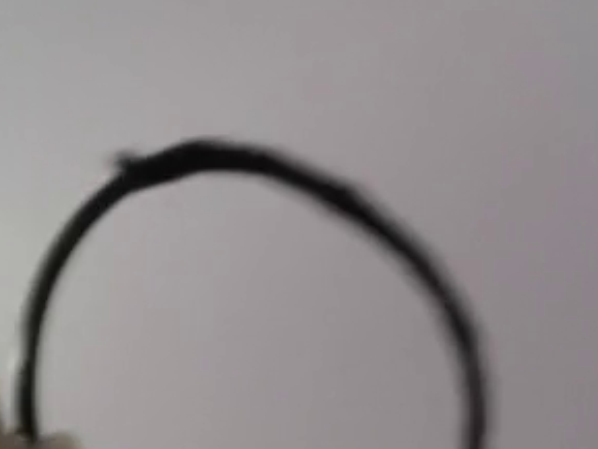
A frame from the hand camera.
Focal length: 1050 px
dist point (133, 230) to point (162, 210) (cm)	3
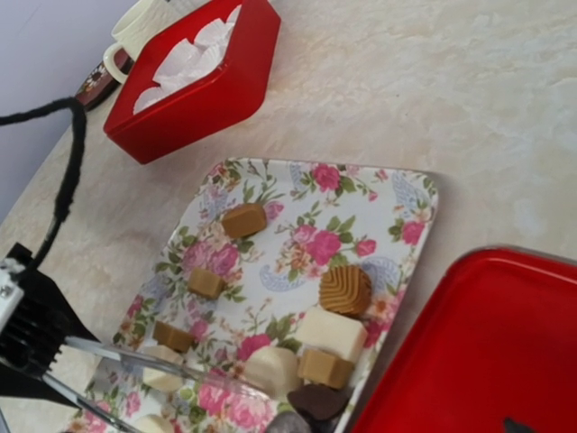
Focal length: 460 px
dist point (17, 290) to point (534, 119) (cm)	31
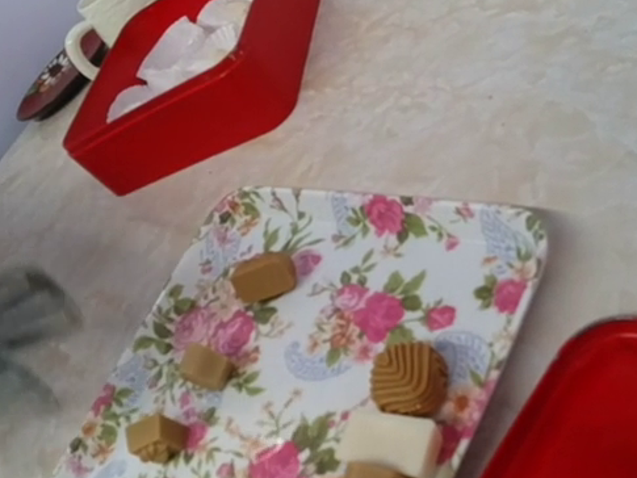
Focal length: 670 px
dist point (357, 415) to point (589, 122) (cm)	17
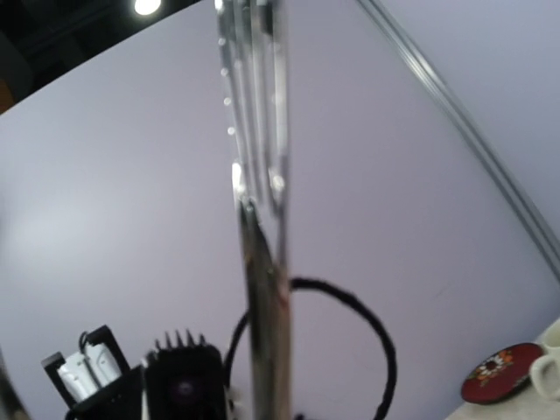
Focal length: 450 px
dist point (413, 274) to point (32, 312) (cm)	70
